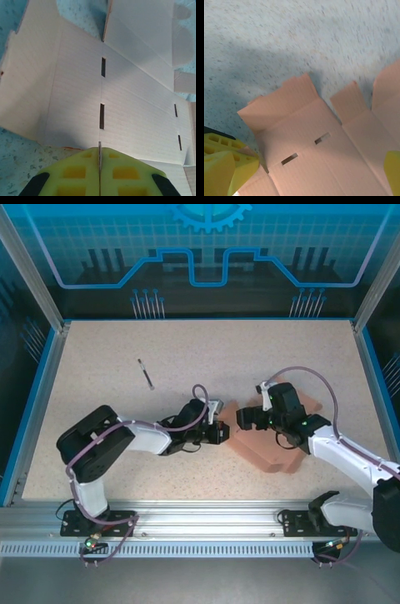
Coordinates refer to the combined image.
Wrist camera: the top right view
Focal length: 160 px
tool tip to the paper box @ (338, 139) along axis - 8.3 centimeters
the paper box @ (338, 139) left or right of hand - right
